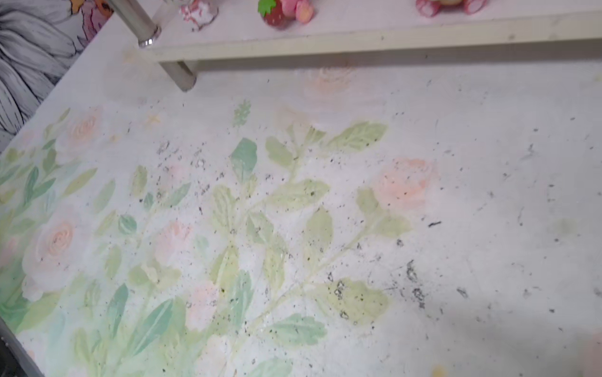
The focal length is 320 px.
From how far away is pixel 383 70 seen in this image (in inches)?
12.47

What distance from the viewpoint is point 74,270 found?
34.9 centimetres

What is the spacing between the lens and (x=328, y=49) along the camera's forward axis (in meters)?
0.28

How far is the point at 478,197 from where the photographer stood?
0.728 ft

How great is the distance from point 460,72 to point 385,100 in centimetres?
6.4

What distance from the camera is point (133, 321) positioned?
283 mm

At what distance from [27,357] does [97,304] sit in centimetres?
9.3

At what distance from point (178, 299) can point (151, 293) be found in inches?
1.35

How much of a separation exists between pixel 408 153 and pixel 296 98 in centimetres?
13.7

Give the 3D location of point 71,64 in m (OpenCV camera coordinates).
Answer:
(-0.442, -0.219, 0.667)

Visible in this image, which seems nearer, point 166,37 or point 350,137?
point 350,137

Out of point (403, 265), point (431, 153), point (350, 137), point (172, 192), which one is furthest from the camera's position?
point (172, 192)

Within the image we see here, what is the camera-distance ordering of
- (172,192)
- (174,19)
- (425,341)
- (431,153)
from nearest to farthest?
(425,341), (431,153), (172,192), (174,19)

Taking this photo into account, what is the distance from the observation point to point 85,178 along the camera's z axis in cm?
42.7

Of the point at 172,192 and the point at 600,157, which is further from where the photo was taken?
the point at 172,192

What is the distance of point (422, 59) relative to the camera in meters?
0.30

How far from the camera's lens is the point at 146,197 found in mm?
361

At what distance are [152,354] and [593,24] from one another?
1.209 ft

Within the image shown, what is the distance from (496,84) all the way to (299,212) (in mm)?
185

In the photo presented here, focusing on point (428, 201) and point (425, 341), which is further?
point (428, 201)

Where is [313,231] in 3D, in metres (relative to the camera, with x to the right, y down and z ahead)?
(0.010, 0.035, 0.259)

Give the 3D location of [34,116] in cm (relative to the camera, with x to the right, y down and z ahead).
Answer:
(-45.4, -11.1, 57.9)

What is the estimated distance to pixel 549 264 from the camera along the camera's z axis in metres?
0.18
